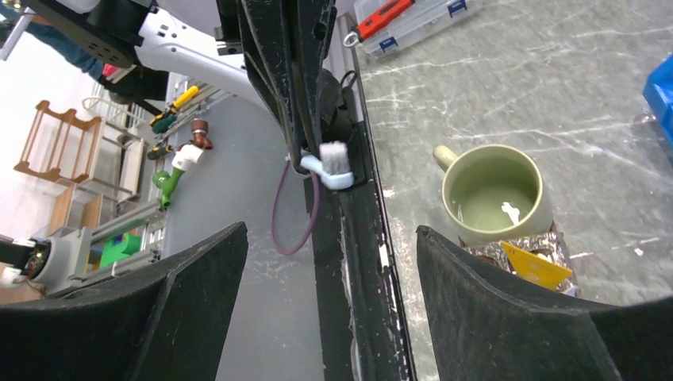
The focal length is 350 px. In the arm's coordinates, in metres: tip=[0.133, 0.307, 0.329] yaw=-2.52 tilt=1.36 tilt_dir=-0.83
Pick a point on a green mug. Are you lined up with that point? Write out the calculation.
Green mug: pixel (496, 202)
Where the gripper would land if lowered vertically: (473, 311)
Gap right in the image ≈ 0.049 m
Gap up in the image ≈ 0.115 m
Image right, in the arm's axes = (cos(yaw), sin(yaw)) = (cos(-2.52), sin(-2.52)) = (-0.813, -0.582)
Image up, in the arm's axes = (-sin(yaw), cos(yaw)) = (0.582, -0.813)
Move = gap right × image right + gap up × image up = 0.049 × (-0.813, -0.582) + 0.115 × (0.582, -0.813) = (0.027, -0.122) m
New position = tip + move = (0.133, 0.307) + (0.027, -0.122) = (0.160, 0.185) m
Distance to move = √(0.027² + (-0.122)²) = 0.125 m
Lined up (within 0.02 m)? 0.125 ≥ 0.02, so no
